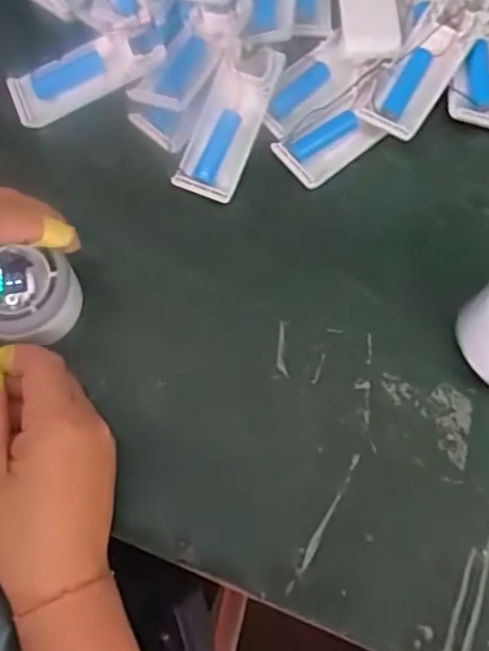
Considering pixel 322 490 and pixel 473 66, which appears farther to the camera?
pixel 473 66

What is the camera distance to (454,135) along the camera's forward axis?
0.423 metres

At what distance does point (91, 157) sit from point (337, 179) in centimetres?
16.4

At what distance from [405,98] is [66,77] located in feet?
0.728

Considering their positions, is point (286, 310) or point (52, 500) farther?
point (286, 310)

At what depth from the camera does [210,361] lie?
379 mm

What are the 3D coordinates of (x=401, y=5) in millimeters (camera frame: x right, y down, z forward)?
(110, -224, 436)

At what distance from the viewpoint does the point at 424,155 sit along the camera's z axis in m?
0.421

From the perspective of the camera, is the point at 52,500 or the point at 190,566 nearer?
the point at 52,500

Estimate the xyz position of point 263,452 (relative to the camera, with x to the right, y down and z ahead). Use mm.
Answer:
(10, 71, 370)

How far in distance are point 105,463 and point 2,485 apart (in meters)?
0.052

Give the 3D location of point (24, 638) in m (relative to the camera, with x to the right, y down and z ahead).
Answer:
(-0.099, 0.140, 0.294)

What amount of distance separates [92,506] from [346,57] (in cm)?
32.8

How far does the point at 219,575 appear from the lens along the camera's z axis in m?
0.352

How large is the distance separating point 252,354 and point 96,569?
0.143m

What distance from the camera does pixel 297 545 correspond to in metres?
0.357

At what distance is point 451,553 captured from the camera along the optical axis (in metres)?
0.361

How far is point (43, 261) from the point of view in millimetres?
342

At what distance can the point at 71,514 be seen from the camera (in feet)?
0.977

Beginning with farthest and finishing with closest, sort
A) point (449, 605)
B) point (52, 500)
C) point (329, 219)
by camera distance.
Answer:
1. point (329, 219)
2. point (449, 605)
3. point (52, 500)

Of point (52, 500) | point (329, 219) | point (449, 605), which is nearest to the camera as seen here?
point (52, 500)

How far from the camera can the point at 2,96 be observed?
417mm

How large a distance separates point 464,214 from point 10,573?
1.082 ft
